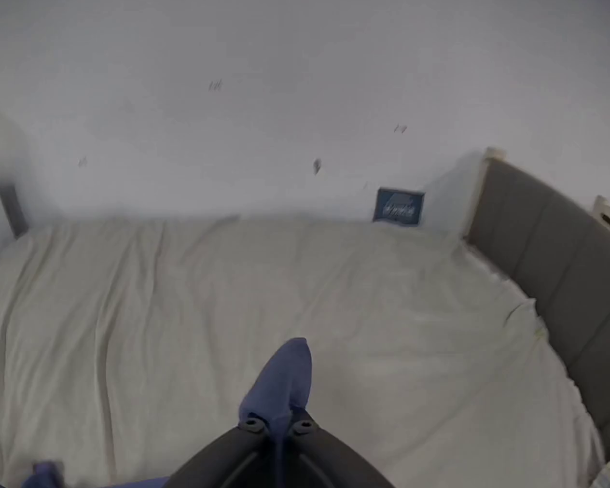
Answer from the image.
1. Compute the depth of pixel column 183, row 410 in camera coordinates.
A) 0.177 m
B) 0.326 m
B)
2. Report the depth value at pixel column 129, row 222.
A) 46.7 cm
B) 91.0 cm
B)
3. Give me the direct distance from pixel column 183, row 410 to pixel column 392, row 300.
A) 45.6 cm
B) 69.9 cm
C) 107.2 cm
A)
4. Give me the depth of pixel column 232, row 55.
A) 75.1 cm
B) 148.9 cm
A)
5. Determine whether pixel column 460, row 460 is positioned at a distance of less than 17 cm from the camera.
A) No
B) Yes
A)
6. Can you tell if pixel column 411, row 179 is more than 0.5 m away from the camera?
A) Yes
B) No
A)
